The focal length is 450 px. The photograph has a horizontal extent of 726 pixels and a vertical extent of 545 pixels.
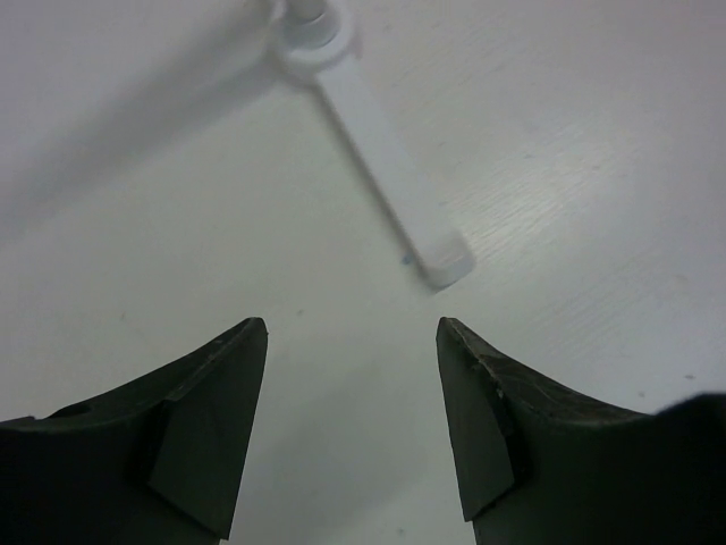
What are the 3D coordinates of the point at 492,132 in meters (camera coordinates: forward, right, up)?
(0.293, 0.084, 0.097)

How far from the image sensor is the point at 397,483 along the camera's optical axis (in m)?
0.281

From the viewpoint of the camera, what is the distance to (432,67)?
11.79 inches

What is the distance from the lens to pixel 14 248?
1.034 ft

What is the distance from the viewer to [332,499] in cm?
28.4

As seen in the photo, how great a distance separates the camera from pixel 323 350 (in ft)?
0.955

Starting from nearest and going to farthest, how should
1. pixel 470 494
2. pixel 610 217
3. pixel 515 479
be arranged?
1. pixel 515 479
2. pixel 470 494
3. pixel 610 217

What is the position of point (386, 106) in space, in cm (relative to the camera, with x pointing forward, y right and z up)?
(30.0, 1.4, 11.7)

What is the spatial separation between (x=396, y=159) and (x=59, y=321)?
25.9 centimetres

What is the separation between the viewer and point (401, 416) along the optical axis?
0.932 ft

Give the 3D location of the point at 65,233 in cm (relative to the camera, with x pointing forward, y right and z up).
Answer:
(31.3, -21.5, 3.2)

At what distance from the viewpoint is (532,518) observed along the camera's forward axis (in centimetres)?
7.1

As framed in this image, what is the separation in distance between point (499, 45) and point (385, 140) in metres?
0.106

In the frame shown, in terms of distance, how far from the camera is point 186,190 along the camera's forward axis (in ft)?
1.009

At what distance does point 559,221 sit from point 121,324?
0.302m

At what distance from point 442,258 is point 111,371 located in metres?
0.237

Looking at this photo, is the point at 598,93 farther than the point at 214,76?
No

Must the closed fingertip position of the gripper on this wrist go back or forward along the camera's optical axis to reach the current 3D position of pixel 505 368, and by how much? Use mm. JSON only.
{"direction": "back", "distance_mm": 53}

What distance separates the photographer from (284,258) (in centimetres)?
29.8

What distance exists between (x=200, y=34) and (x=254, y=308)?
0.655 ft

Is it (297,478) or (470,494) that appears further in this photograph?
(297,478)

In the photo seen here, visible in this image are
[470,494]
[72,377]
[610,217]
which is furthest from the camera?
[72,377]

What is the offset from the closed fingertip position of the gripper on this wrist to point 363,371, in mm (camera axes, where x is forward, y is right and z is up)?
(138, 4, -44)

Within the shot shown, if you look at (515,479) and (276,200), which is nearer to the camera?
(515,479)

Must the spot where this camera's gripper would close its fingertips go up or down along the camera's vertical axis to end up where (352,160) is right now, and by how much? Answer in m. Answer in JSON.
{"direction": "up", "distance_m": 0.096}

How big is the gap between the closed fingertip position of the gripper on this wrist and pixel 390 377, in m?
0.146

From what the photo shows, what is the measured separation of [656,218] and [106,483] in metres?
0.318
